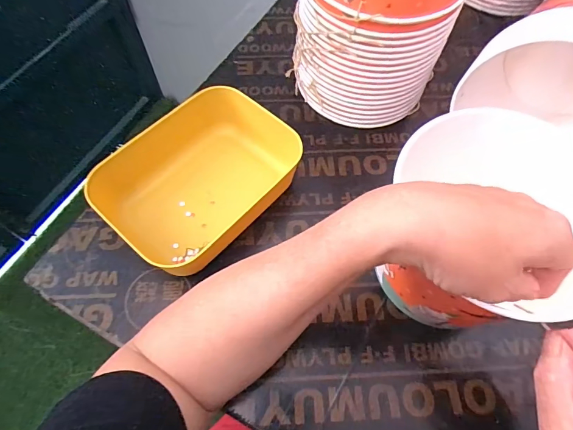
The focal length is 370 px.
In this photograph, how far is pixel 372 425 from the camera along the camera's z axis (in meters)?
0.315

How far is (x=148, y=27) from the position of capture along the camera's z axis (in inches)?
54.61

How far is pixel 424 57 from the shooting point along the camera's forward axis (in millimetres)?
392

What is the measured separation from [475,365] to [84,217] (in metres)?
0.423

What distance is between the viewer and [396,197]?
0.644 feet

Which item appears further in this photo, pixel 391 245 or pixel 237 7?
pixel 237 7

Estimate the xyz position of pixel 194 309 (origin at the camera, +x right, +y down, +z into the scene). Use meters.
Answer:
(-0.062, 0.063, 0.249)

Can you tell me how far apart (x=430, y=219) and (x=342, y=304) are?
19.5cm

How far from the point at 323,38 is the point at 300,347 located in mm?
309

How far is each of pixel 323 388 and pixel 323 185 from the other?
8.25 inches

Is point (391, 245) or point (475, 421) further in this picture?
point (475, 421)

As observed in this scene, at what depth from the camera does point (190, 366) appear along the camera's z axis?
0.792 ft

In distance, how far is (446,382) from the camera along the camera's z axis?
330 millimetres

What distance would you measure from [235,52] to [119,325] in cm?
38.4

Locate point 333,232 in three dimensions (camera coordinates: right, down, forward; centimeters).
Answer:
(2.7, 1.0, 20.9)

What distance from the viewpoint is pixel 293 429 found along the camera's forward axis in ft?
1.024

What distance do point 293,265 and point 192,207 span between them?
8.58 inches

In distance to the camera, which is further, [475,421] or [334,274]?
[475,421]

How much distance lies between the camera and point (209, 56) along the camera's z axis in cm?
171.5

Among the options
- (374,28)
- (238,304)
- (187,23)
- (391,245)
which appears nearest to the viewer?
(391,245)

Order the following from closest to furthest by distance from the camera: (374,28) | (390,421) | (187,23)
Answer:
(390,421)
(374,28)
(187,23)

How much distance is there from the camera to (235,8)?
5.507 feet

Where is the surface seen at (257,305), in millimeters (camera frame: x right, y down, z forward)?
(-18, 56, 229)
